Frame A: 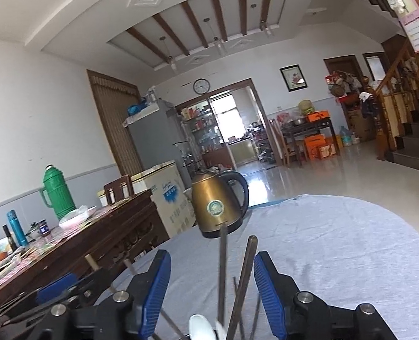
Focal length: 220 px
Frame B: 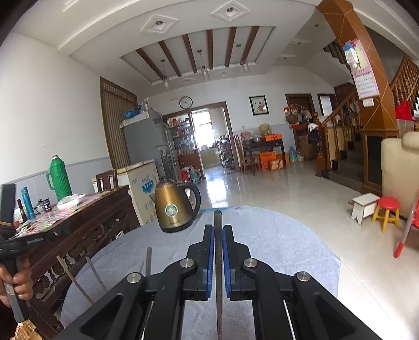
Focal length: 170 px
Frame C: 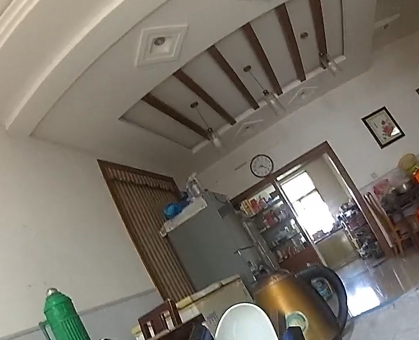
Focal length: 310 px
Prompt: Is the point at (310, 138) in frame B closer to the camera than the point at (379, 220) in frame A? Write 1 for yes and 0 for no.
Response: 0

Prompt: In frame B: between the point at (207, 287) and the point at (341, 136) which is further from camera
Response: the point at (341, 136)

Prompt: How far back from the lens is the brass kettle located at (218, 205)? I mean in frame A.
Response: ~0.68 m

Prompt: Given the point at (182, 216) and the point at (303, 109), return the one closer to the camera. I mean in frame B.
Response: the point at (182, 216)

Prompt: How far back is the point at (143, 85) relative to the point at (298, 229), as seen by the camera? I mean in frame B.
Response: ~3.08 m

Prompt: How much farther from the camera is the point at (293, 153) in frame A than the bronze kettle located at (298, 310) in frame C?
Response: 3.73 m

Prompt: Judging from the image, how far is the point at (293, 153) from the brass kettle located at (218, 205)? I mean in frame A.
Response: ~4.02 m

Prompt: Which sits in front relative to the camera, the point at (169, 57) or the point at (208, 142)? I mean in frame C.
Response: the point at (169, 57)

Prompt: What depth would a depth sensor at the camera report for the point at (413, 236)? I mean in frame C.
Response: ~3.34 m

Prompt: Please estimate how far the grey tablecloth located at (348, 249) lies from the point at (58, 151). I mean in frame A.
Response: ~2.18 m

